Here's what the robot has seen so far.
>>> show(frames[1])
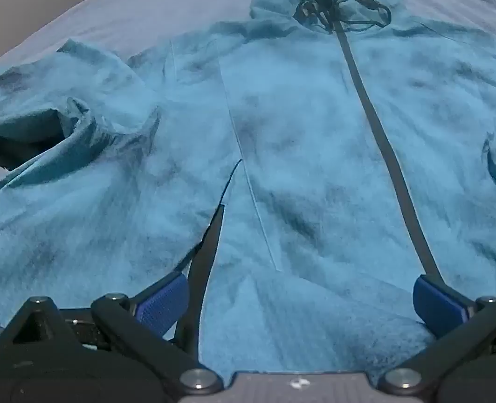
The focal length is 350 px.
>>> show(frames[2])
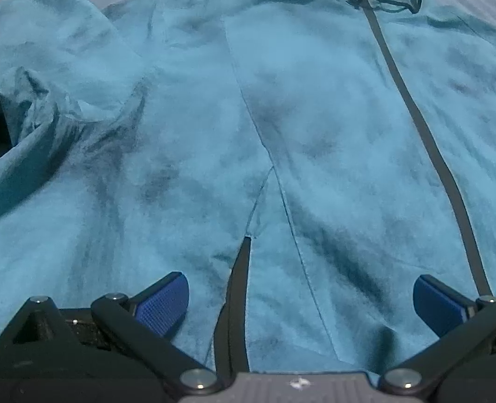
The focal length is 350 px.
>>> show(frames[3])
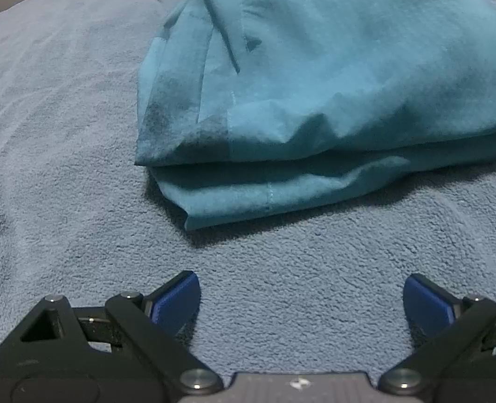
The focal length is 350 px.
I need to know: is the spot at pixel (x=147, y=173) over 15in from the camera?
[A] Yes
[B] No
B

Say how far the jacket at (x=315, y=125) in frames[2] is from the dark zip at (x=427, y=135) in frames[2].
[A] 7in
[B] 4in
B

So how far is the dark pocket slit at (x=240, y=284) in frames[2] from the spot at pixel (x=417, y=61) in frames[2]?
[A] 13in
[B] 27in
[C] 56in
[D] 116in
A

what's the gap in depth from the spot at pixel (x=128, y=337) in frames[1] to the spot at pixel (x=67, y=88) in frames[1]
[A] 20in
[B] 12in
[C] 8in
B

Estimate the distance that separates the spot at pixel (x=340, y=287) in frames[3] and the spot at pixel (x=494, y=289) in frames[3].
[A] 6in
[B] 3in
B

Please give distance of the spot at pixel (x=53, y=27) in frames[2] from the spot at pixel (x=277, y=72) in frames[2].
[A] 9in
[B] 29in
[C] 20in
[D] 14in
A

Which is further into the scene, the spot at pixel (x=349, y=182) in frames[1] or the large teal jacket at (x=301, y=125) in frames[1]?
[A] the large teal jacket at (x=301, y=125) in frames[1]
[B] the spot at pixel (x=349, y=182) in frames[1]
A

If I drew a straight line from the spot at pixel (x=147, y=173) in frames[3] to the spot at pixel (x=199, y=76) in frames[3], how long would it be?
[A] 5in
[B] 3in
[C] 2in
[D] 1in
B

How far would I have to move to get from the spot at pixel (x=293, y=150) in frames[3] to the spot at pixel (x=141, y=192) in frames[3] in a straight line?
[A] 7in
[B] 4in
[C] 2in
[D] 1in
B

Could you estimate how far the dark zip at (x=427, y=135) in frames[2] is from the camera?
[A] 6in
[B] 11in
B

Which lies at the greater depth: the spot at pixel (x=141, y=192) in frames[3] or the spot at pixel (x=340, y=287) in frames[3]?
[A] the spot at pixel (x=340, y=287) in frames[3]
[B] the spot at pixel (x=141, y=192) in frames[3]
B

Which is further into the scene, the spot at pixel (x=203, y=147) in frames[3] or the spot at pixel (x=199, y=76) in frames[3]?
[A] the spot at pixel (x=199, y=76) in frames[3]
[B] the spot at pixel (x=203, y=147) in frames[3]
A

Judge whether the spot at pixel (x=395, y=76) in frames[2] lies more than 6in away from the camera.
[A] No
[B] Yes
B

